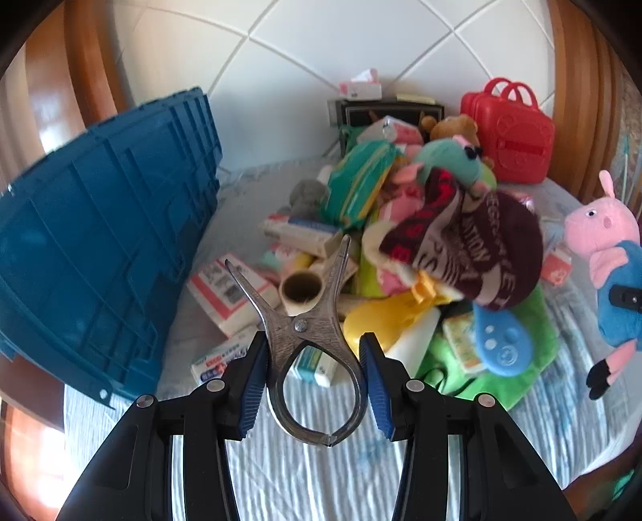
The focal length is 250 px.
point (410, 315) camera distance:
21.4 centimeters
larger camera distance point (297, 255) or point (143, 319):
point (297, 255)
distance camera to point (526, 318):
17.0 centimeters
